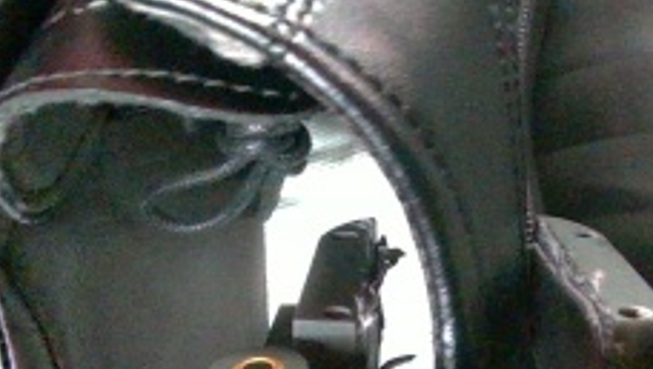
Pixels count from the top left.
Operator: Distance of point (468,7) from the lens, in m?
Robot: Depth: 0.080 meters.
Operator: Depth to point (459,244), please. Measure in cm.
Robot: Around 7.3 centimeters.
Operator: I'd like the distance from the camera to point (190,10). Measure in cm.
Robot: 6.5 centimeters or so.
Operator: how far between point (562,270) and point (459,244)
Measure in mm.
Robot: 20 millimeters or so.
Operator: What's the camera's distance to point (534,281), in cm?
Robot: Roughly 8.9 centimeters.
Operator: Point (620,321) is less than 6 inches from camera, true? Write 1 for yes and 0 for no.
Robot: 1
